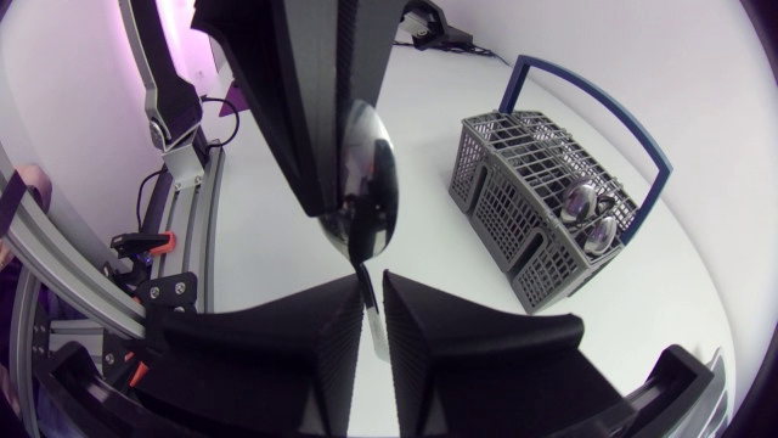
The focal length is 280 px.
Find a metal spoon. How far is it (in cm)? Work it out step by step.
Pixel: (358, 226)
Edges: (322, 226), (393, 231)
Size in the image = sqrt((393 - 322)^2 + (231 - 226)^2) = 71 px
Real size ≈ 2.0 cm
Depth = focal length * real size / size in the image = 280 * 2.0 / 71 = 7.9 cm
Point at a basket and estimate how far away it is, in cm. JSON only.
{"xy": [523, 159], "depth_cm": 26.6}
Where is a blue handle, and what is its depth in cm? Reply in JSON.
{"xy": [525, 61], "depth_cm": 24.9}
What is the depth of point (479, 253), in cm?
32.4
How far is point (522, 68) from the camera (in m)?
0.26
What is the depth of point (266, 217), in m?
0.36
